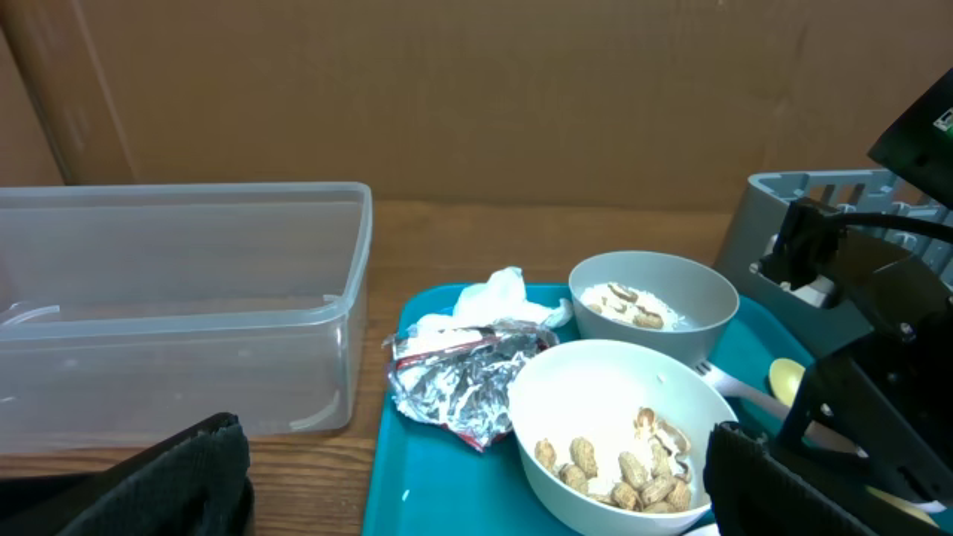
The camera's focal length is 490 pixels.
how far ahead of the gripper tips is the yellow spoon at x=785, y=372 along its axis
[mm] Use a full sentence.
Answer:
The along-axis distance from the fingertips to the yellow spoon at x=785, y=372 works out to 199mm.
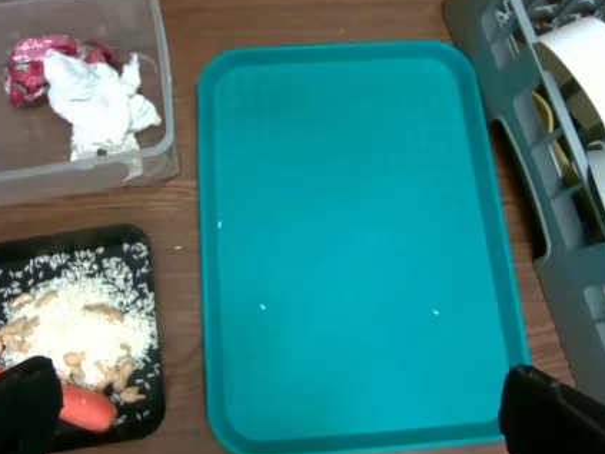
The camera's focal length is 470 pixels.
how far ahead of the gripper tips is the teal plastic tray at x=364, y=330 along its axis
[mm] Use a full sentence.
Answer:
The along-axis distance from the fingertips to the teal plastic tray at x=364, y=330 works out to 285mm.
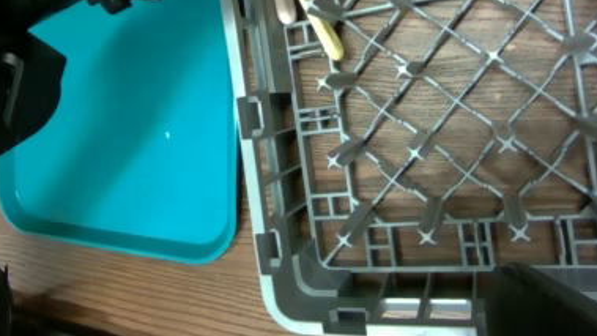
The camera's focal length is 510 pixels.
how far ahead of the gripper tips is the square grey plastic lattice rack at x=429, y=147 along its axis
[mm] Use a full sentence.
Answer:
The along-axis distance from the fingertips to the square grey plastic lattice rack at x=429, y=147 works out to 270mm.
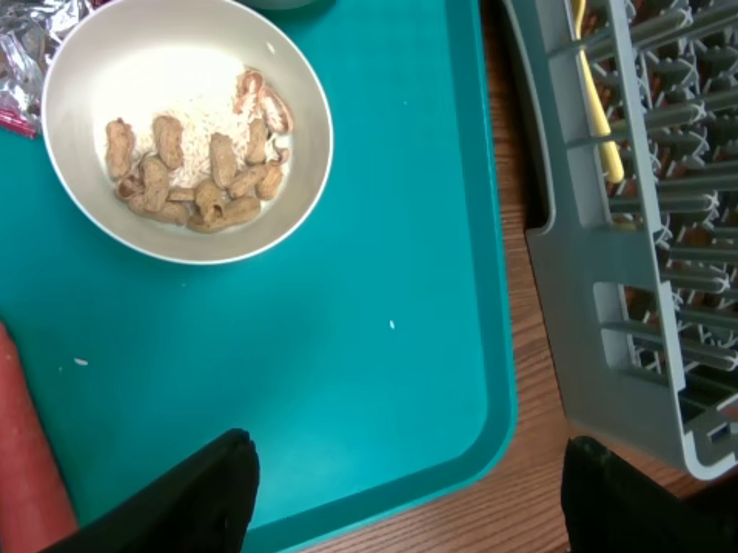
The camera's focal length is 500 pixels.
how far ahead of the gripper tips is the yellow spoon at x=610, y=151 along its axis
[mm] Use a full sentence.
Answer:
The along-axis distance from the fingertips to the yellow spoon at x=610, y=151 works out to 217mm.
